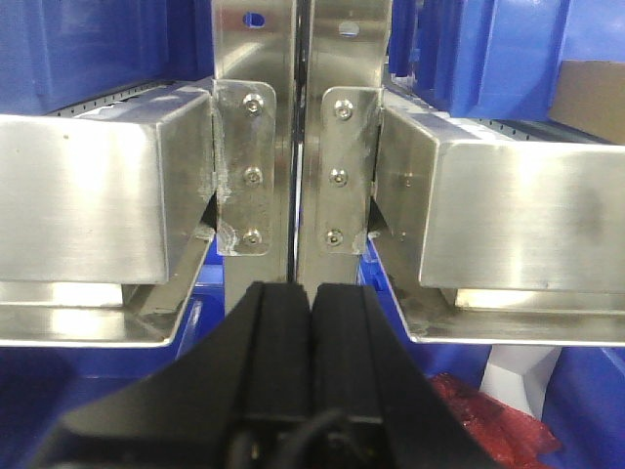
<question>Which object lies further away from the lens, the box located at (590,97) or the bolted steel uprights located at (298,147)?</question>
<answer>It's the box.</answer>
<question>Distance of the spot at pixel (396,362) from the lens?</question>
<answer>Maybe 8.5 centimeters.</answer>
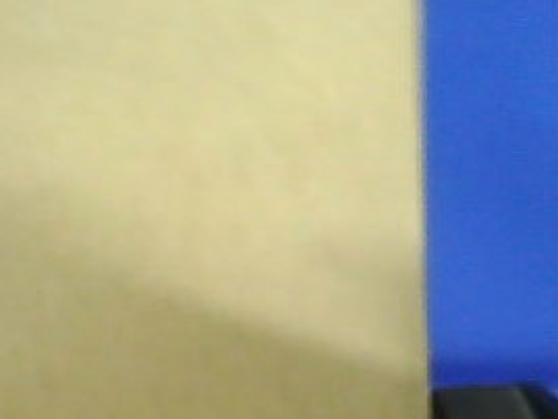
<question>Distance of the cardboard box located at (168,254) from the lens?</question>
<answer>Maybe 9.5 centimeters.</answer>
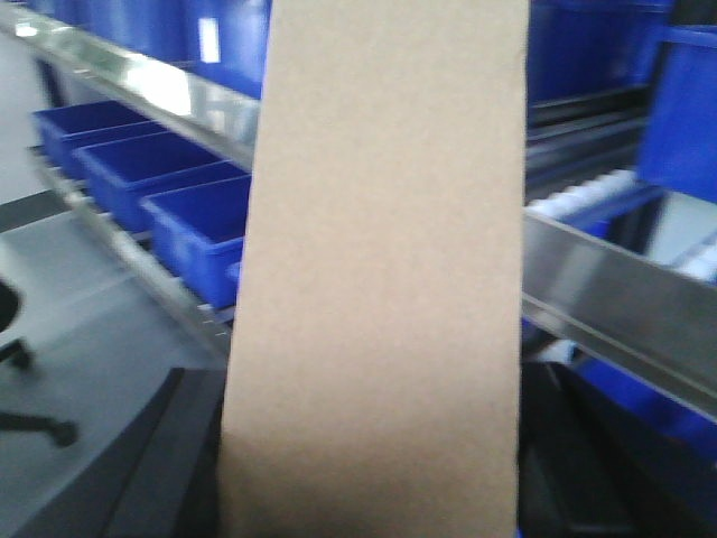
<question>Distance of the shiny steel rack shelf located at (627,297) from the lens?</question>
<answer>Maybe 45.4 centimeters.</answer>
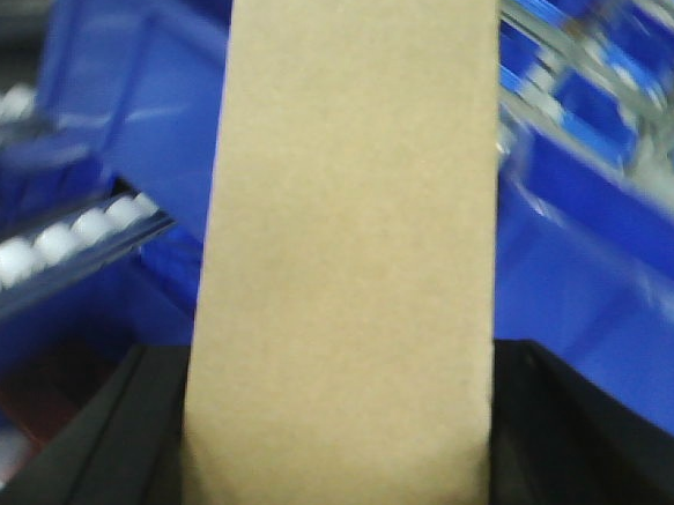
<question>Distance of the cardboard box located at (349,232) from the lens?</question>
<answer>Maybe 10.0 centimeters.</answer>
